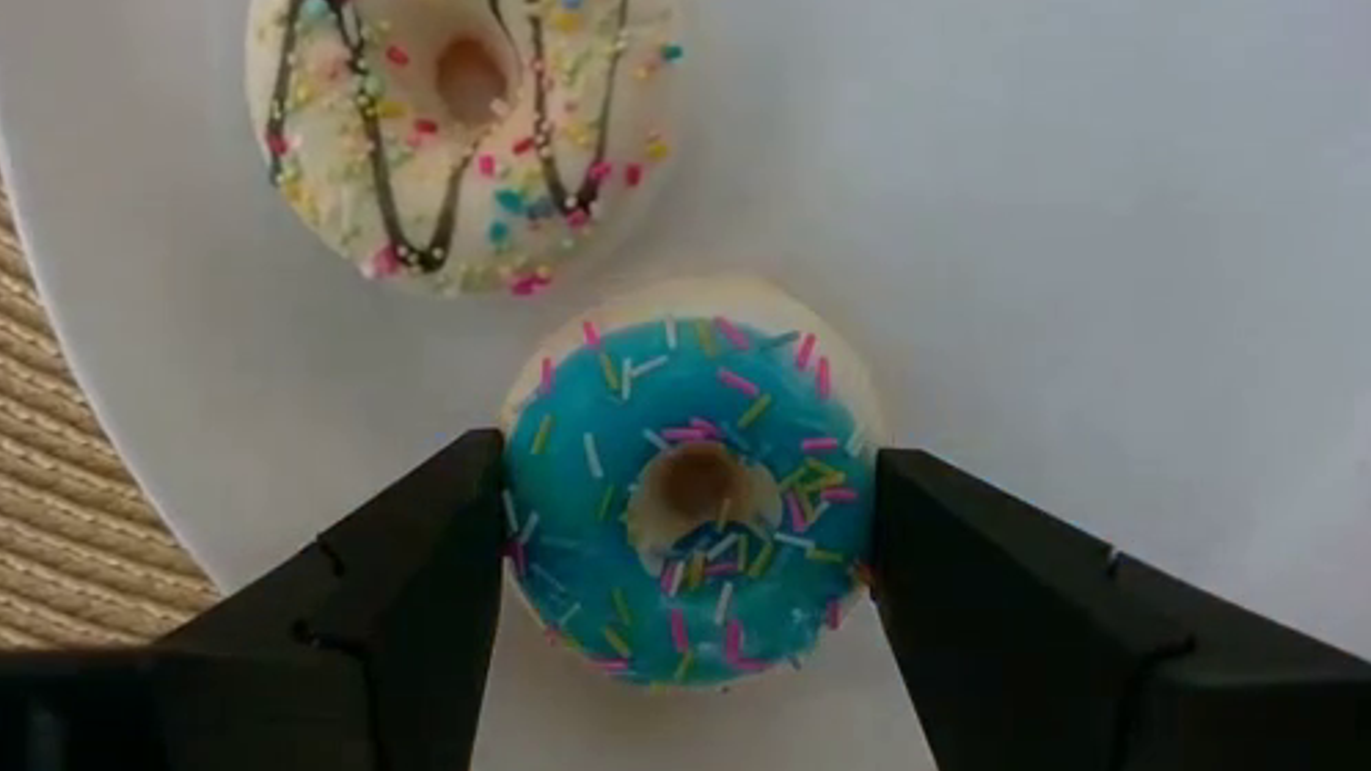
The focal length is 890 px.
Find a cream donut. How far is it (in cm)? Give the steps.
Pixel: (461, 50)
Endpoints: (246, 66), (670, 66)
Span in the image = 670 - 246 = 424 px
True span: about 4.5 cm
Depth = focal length * true span / span in the image = 890 * 4.5 / 424 = 9.4 cm
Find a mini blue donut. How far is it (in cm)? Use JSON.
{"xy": [689, 408], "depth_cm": 9.4}
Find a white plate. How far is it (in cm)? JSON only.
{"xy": [1086, 108], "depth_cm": 10.8}
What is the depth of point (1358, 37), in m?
0.104
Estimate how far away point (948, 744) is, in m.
0.084
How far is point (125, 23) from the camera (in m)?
0.094
